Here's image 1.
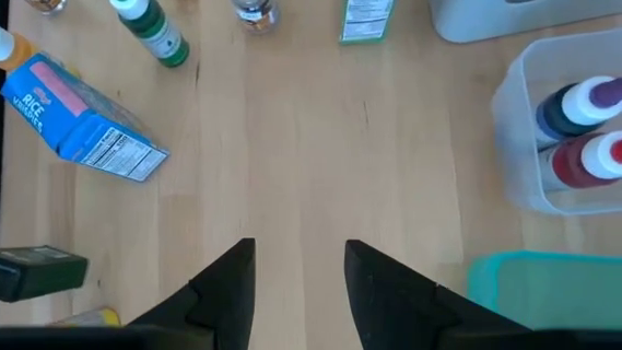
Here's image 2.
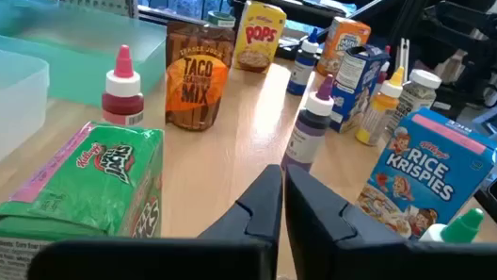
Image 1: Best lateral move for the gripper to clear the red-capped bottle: left.
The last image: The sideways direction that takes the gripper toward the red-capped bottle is left.
